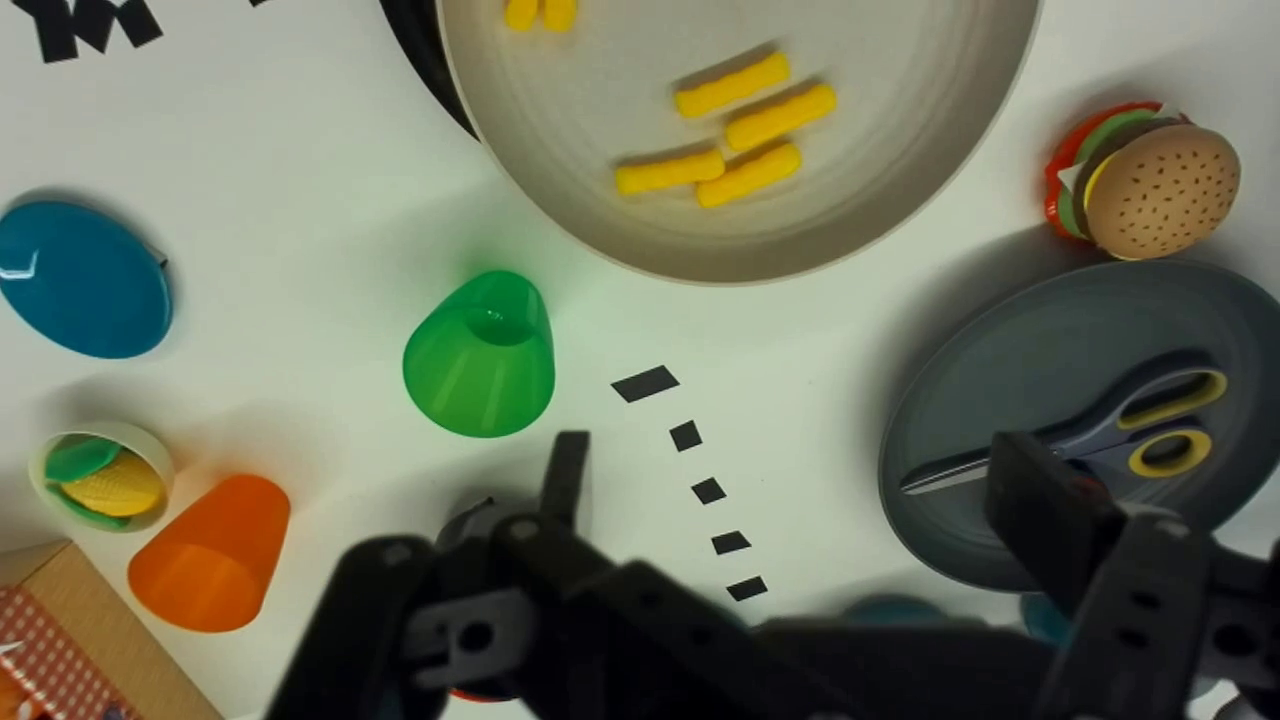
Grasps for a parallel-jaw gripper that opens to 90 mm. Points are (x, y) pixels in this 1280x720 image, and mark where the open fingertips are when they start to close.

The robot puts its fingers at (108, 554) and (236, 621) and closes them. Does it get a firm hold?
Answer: No

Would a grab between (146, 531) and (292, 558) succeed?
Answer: Yes

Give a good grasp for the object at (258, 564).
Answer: [[148, 520], [286, 581]]

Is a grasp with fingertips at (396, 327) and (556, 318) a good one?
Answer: Yes

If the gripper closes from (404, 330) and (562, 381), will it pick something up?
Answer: Yes

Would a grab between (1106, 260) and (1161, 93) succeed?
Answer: Yes

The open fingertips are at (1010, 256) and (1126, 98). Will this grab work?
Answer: No

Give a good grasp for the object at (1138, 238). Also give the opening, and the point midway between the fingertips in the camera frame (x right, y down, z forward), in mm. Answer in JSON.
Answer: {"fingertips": [[1074, 255], [1197, 97]], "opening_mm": 90, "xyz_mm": [253, -93, 380]}

